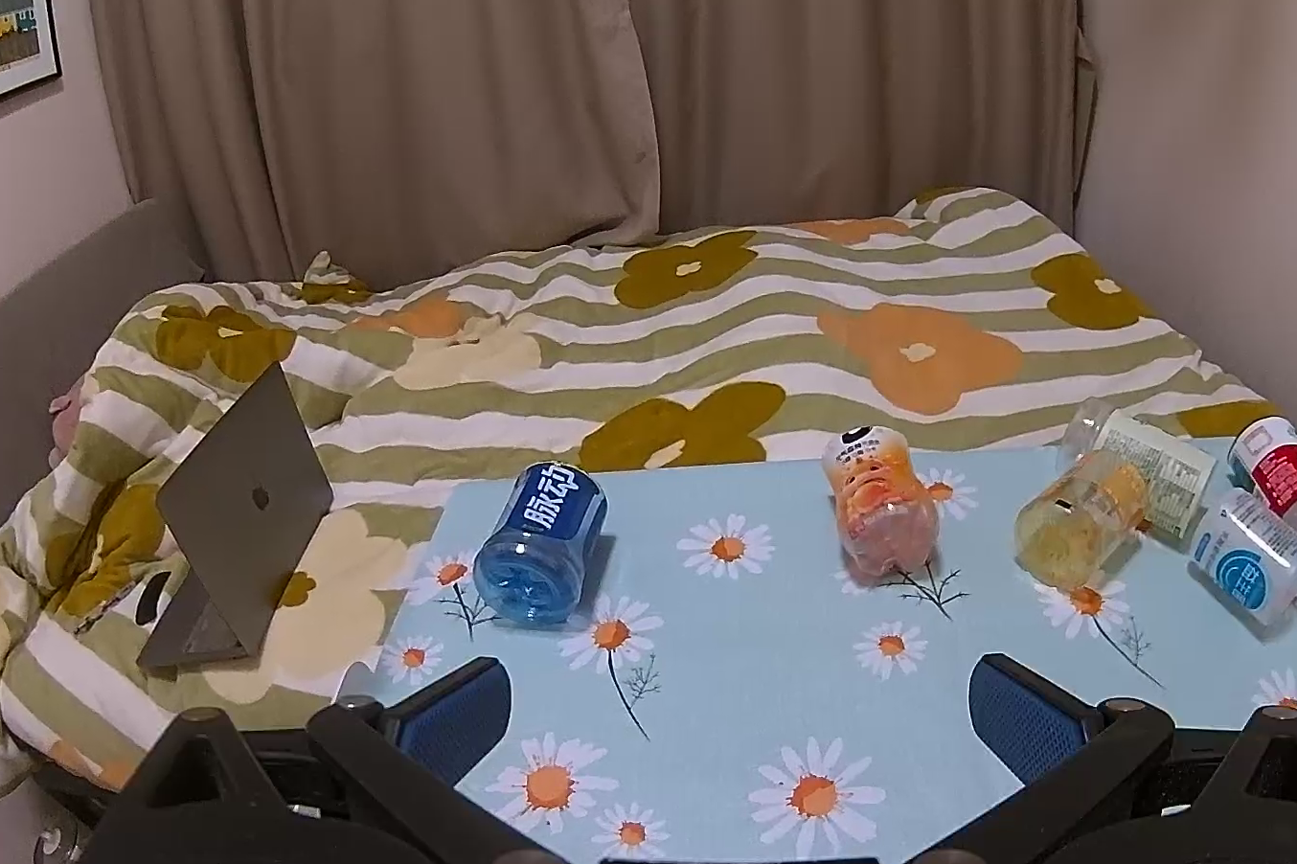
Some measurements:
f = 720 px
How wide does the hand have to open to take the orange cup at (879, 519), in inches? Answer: 2.2 in
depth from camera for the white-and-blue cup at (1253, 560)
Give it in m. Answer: 0.351 m
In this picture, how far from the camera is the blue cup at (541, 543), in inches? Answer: 15.5 in
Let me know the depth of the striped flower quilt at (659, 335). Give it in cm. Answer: 108.6 cm
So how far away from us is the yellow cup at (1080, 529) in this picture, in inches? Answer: 15.0 in
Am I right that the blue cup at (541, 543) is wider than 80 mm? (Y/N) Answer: N
